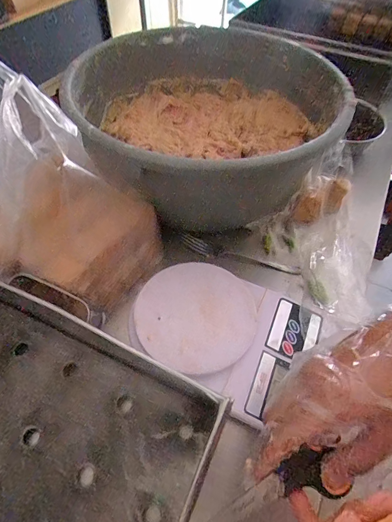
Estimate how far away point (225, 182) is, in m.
0.403
